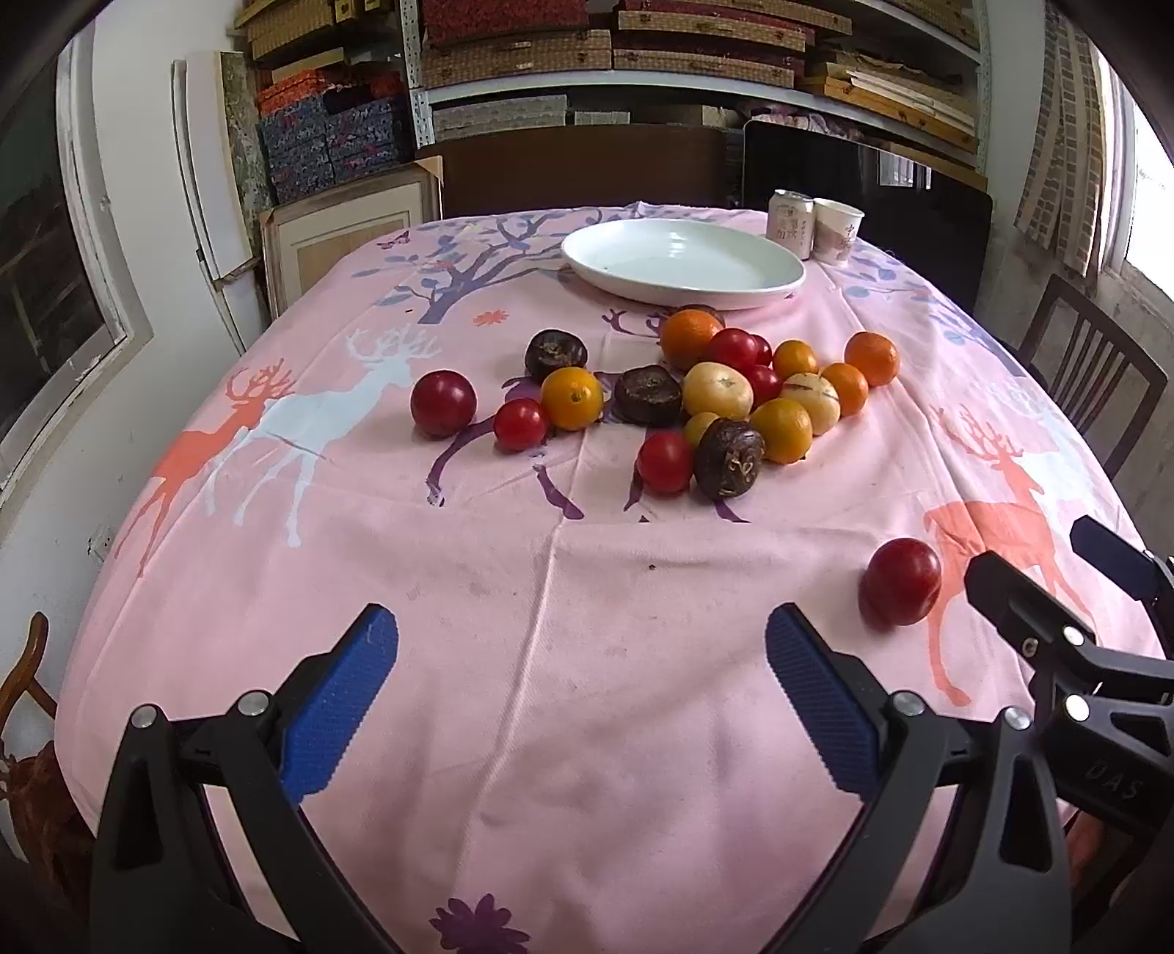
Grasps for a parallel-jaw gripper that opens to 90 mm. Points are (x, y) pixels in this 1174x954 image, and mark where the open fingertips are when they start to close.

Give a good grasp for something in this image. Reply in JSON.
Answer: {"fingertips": [[853, 546], [937, 636]]}

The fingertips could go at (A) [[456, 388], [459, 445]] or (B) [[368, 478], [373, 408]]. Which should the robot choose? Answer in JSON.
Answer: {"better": "A", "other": "misses"}

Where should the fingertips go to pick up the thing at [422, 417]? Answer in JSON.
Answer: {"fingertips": [[395, 424], [498, 411]]}

